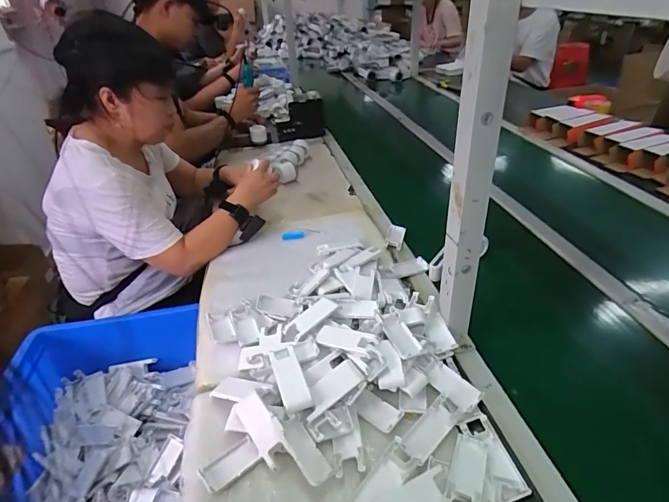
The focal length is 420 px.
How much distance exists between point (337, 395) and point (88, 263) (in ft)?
2.389

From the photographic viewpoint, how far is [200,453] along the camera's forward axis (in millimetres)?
547

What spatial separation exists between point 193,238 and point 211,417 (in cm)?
50.6

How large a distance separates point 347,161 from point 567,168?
2.424ft

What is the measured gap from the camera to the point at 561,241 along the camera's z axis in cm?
94.5

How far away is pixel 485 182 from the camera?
557 millimetres

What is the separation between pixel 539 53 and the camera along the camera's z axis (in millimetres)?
2399

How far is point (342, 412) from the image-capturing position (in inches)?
22.66

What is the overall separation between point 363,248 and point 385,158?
103.7 cm

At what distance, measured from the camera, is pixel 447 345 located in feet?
2.146

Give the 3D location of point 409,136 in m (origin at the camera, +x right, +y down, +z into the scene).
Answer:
(0.291, -0.446, 1.627)

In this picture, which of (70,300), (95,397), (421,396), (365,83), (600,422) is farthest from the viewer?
(365,83)

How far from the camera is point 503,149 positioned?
159.9 cm

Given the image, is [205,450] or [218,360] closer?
[205,450]

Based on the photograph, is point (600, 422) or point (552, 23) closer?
point (600, 422)

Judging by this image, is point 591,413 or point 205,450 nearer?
point 205,450

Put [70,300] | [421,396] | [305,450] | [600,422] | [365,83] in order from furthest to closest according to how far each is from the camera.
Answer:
[365,83], [70,300], [600,422], [421,396], [305,450]

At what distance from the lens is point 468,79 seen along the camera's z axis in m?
0.513

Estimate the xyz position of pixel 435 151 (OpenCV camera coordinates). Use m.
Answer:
(0.349, -0.343, 1.442)

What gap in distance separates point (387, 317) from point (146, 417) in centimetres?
54.8

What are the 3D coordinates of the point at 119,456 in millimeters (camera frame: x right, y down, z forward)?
(-403, 385, 781)

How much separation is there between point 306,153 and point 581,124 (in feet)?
3.200

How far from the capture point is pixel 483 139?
531mm
